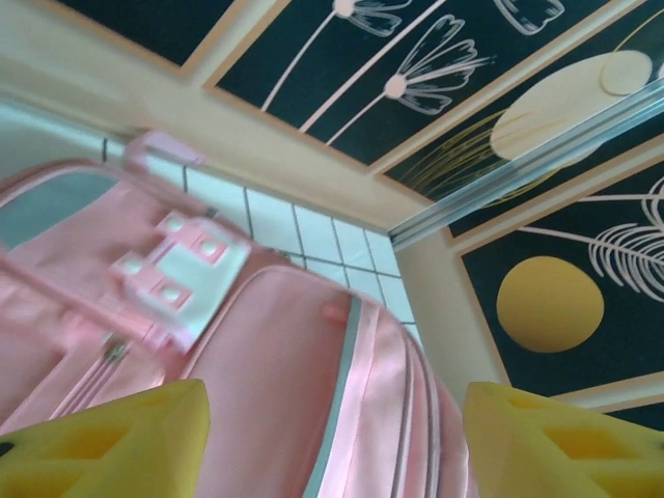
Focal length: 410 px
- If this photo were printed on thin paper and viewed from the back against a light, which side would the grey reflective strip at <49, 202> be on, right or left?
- right
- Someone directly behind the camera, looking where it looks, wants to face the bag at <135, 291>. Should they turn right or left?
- left
